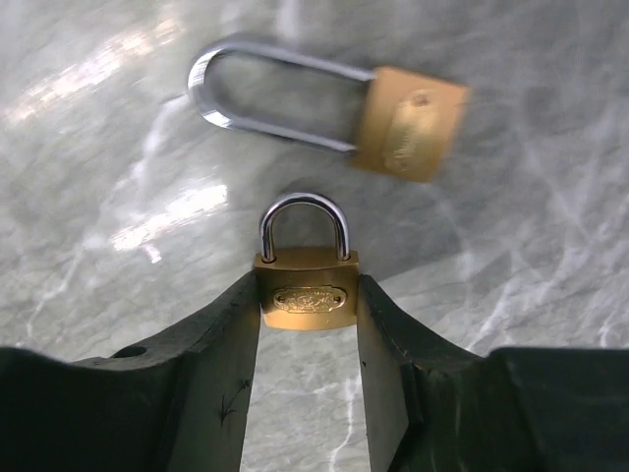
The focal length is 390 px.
I'm curious, is the padlock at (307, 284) narrower than 9 centimetres? (Y/N) -> Y.
relative to the padlock, is the shackle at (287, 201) down or up in the photo -> Up.
